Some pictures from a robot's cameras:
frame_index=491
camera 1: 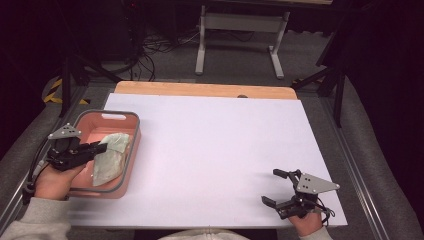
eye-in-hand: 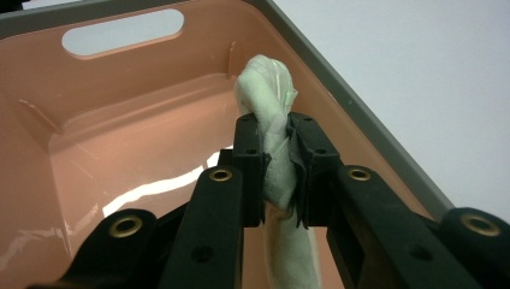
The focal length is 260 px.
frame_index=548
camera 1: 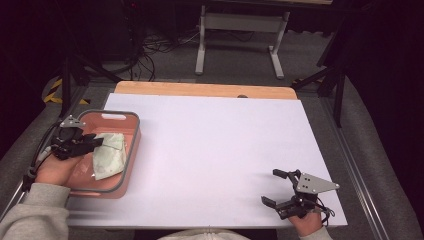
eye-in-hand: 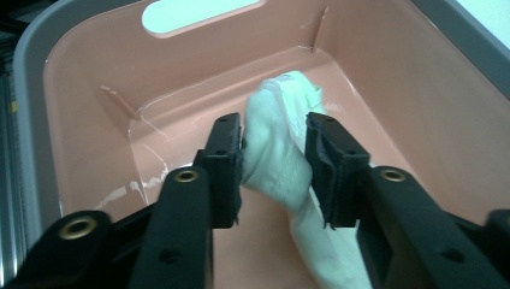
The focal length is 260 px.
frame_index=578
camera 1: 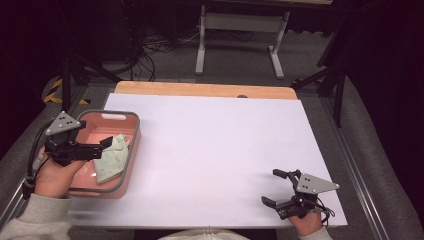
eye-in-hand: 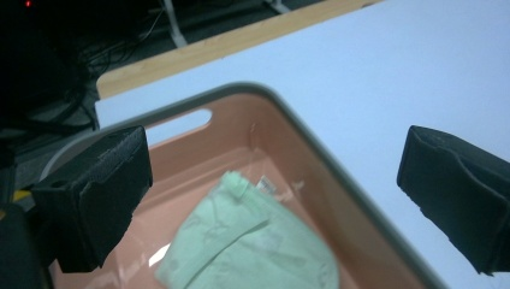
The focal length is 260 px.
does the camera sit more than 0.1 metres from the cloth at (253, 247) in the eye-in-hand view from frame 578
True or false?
True
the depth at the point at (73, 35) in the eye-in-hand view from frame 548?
0.136 metres
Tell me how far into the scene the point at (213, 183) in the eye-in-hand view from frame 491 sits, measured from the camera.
0.071 metres
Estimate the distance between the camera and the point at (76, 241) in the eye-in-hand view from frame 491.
0.178 metres
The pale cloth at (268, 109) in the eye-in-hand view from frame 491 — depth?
0.104 metres
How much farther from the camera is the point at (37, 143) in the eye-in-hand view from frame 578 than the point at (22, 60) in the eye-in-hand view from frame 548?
1.199 metres
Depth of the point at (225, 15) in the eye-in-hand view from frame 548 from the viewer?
0.171 metres
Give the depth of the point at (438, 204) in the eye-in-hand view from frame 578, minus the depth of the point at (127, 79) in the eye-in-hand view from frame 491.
-0.143 metres
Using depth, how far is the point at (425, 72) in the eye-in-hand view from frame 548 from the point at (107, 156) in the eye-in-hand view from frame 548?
0.191 metres
